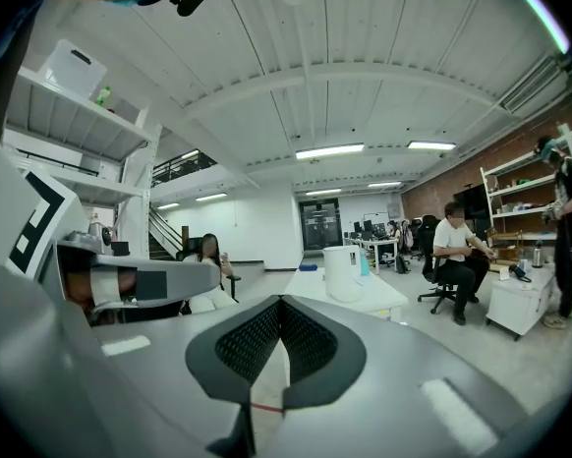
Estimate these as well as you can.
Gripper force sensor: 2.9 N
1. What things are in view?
There are people, office chairs, tables, shelves, a staircase, ceiling lights and a dark gripper.
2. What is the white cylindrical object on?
A white table.
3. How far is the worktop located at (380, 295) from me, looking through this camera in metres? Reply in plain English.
I'd estimate 0.60 m.
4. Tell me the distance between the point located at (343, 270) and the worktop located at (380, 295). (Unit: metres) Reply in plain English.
Just about 0.22 m.
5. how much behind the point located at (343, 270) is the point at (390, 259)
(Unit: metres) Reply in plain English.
Estimated 2.97 m.
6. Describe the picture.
A wide-angle view from a robot's gripper shows a workshop-like office with a few people, some seated, among tables and shelves.
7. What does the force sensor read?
2.9 N
